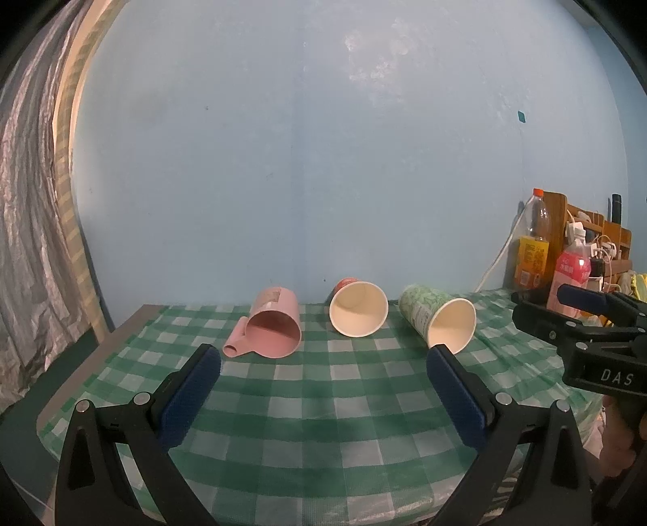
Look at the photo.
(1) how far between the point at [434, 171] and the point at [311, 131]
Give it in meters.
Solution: I get 0.250 meters.
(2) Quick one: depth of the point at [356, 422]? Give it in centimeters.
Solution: I'd estimate 21.5 centimeters.
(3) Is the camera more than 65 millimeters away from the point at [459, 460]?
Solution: yes
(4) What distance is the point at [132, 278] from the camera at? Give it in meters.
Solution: Roughly 0.434 meters.
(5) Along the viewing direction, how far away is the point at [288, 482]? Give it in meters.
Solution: Maybe 0.148 meters.
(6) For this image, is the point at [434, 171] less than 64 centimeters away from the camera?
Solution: yes
